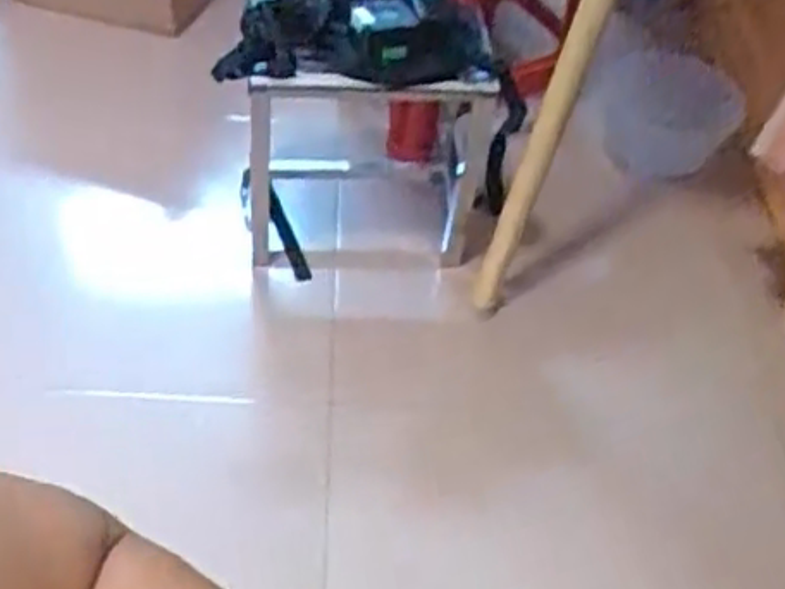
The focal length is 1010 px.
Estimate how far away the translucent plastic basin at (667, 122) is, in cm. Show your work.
Opposite edges: (592, 110), (743, 110)
True size ≈ 25.9 cm
Size in pixels = 743 − 592 = 151 px
Depth = focal length × true size ÷ size in pixels = 1010 × 25.9 ÷ 151 = 173.2 cm
